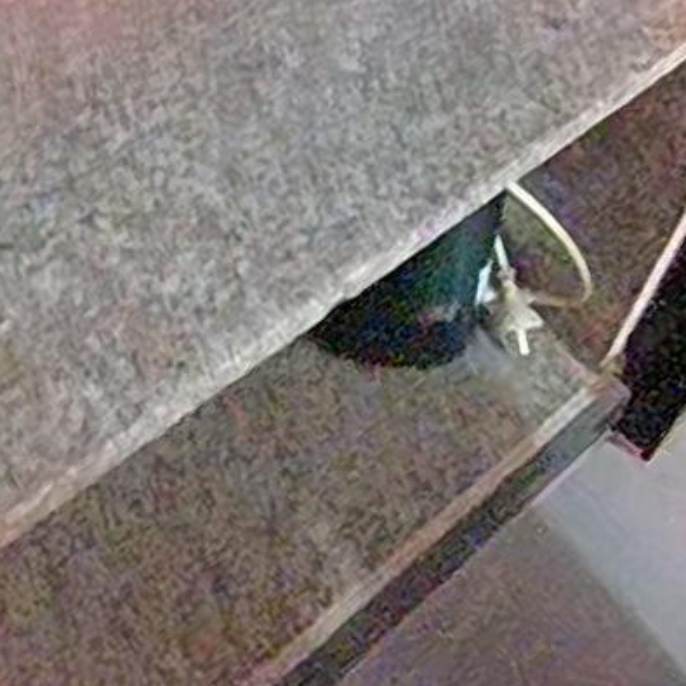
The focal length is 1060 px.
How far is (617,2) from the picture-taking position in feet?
1.450

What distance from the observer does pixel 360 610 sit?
68.7cm

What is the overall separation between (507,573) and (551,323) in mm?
176

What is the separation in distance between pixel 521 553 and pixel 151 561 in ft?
0.824

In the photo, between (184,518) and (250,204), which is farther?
(184,518)

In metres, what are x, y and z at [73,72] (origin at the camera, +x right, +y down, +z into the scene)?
(-0.102, -0.102, 0.387)

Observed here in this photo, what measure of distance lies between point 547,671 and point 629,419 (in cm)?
20.3

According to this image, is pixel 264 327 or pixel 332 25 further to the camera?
pixel 332 25

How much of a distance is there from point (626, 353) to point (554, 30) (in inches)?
15.63

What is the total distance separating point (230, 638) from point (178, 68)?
1.246 ft

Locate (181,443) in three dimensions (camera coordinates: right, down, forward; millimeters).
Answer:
(-108, 66, 703)

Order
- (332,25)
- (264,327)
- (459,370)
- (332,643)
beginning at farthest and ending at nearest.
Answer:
(459,370)
(332,643)
(332,25)
(264,327)

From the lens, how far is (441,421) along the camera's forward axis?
0.741m

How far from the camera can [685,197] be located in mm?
645

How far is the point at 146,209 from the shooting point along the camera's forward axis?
1.162 ft

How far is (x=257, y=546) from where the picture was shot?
0.678 m

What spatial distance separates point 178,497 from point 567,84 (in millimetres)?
391

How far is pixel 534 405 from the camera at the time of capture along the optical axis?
0.766 meters

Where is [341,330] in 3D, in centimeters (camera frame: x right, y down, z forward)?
(-0.2, -0.9, 72.7)

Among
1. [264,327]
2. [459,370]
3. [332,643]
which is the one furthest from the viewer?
[459,370]

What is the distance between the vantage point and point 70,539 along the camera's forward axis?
66.6 cm

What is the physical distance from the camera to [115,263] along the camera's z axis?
34.0 centimetres
